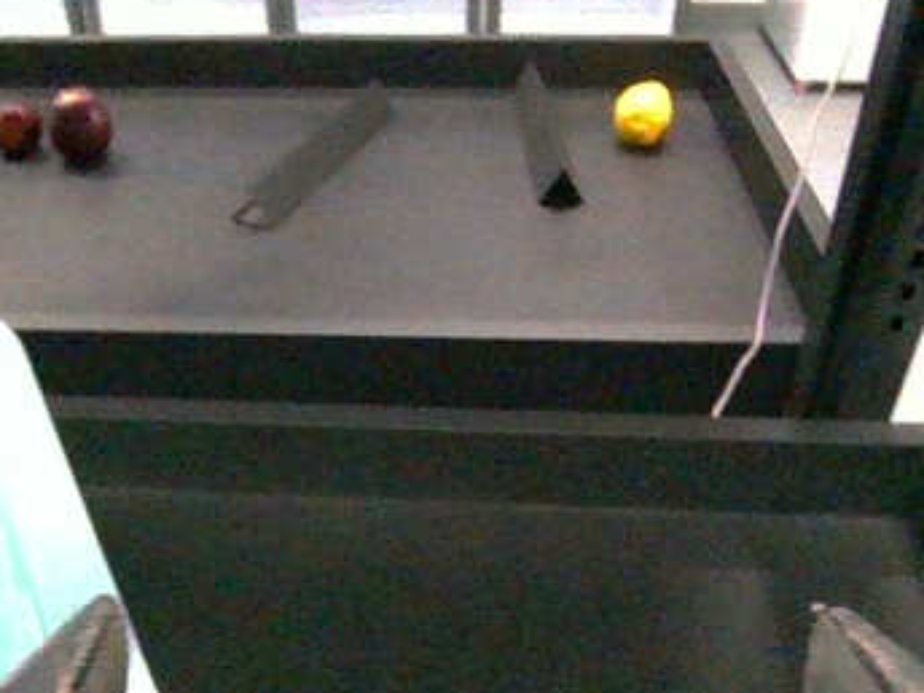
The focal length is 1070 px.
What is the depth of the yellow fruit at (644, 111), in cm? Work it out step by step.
Physical span ≈ 8.8 cm
Edge pixels: (644, 81), (644, 151)
Span in pixels = 151 − 81 = 70 px
Depth = focal length × physical span ÷ span in pixels = 1070 × 8.8 ÷ 70 = 134.5 cm
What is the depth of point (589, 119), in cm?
137.0
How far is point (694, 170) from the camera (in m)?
1.230
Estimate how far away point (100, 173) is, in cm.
126.0
